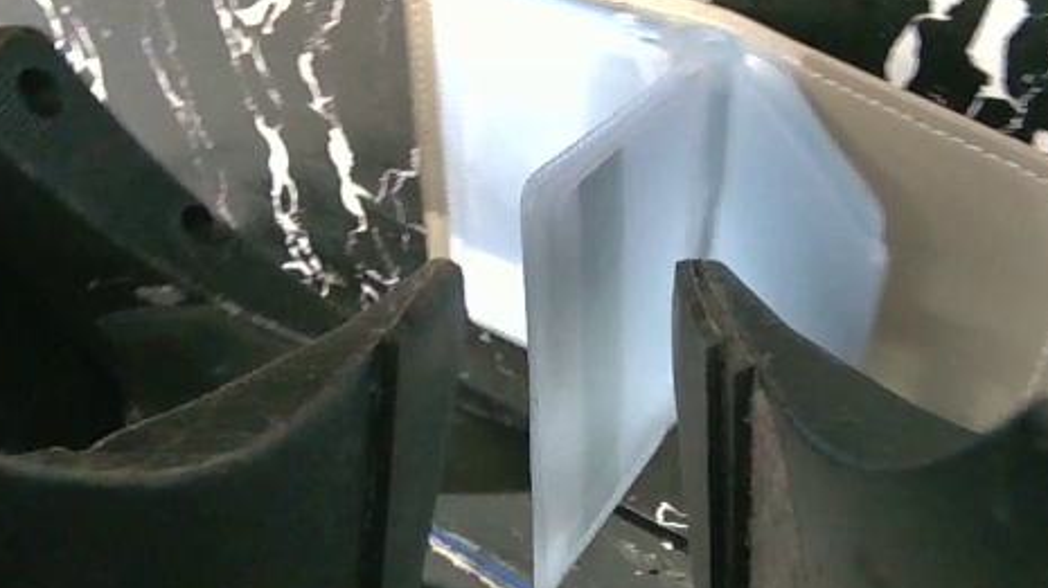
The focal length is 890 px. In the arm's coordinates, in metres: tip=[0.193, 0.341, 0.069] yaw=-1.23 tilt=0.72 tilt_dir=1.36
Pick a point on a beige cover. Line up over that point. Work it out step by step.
Beige cover: at (1010, 244)
Going straight down, the gripper lands at: (631, 223)
Gap right in the image ≈ 0.059 m
Gap up in the image ≈ 0.002 m
Image right, in the arm's axes = (cos(yaw), sin(yaw)) = (cos(-1.23), sin(-1.23)) = (0.334, -0.942)
Image up, in the arm's axes = (-sin(yaw), cos(yaw)) = (0.942, 0.334)
Move = gap right × image right + gap up × image up = 0.059 × (0.334, -0.942) + 0.002 × (0.942, 0.334) = (0.022, -0.055) m
Target = tip + move = (0.193, 0.341) + (0.022, -0.055) = (0.215, 0.286) m
Length of the move = √(0.022² + (-0.055)²) = 0.059 m
Lined up before the move (within 0.02 m)? 0.059 ≥ 0.02, so no
